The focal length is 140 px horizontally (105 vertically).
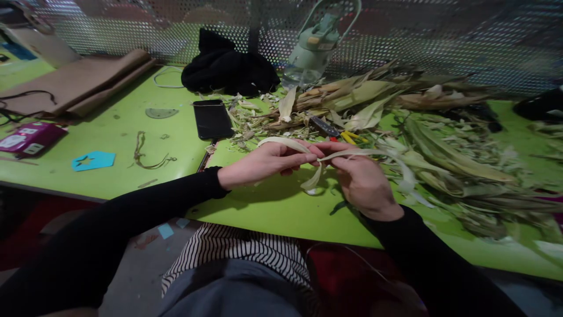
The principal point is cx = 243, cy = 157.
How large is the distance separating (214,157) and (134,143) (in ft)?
0.593

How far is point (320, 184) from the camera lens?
0.262 metres

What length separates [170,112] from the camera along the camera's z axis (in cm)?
36.5

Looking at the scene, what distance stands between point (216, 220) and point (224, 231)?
300 mm

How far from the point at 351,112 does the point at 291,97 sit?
0.564ft

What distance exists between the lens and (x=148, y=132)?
32.9cm

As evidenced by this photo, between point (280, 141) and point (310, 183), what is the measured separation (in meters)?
0.096

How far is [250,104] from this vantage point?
37.3 centimetres

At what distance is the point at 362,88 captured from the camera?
32.4cm

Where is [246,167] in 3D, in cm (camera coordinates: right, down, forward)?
(0.4, 1.6, 17.4)

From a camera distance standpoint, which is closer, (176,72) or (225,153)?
(225,153)

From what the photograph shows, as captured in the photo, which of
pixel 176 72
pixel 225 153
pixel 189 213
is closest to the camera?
pixel 189 213

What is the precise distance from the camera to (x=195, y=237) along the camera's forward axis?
455 mm

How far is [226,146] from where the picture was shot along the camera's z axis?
0.999 ft

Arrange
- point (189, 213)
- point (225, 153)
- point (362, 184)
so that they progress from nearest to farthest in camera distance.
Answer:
1. point (362, 184)
2. point (189, 213)
3. point (225, 153)

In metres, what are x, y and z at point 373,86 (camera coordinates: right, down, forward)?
(0.306, -0.221, 0.329)

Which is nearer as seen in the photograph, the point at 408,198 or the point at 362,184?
the point at 362,184

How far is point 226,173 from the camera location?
0.571 ft

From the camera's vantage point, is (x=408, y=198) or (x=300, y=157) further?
(x=408, y=198)

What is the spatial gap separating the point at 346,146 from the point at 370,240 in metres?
0.204

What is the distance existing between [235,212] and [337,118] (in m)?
0.342

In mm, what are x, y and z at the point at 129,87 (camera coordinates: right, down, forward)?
(-336, -275, 413)

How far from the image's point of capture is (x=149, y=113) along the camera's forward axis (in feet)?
1.194
